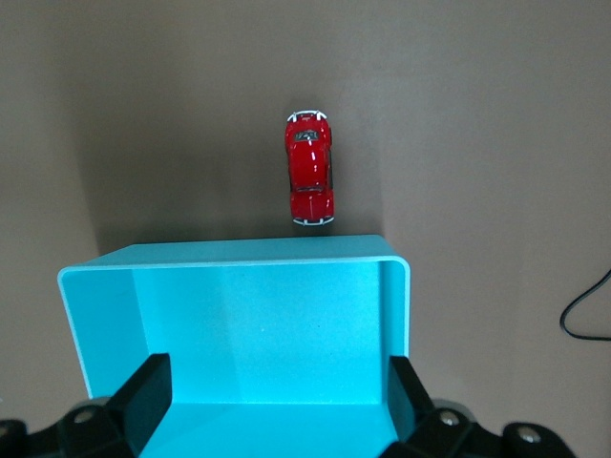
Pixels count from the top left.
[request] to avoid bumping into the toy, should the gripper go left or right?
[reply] left
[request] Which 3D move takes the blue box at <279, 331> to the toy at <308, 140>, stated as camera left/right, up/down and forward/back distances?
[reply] right: 36 millimetres, then up: 209 millimetres, then back: 92 millimetres
